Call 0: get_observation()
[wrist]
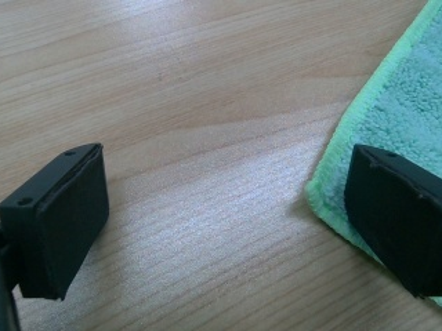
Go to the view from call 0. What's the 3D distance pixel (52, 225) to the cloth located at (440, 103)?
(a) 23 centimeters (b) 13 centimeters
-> (b)
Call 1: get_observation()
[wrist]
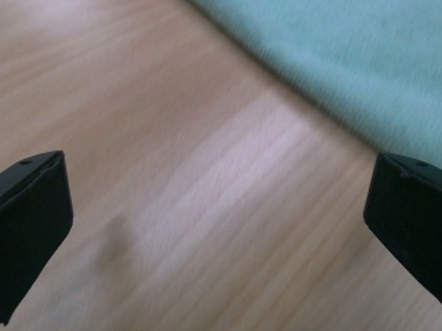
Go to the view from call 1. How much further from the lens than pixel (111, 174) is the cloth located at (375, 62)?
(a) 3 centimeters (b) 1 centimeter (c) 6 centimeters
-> (a)
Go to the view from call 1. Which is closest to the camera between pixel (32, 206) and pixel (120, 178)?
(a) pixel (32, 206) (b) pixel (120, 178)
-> (a)
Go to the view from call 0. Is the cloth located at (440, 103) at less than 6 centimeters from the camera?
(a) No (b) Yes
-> (a)
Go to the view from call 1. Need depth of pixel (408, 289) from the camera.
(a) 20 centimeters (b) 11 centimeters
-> (b)
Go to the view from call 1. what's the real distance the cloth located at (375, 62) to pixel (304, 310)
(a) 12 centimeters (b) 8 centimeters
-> (a)
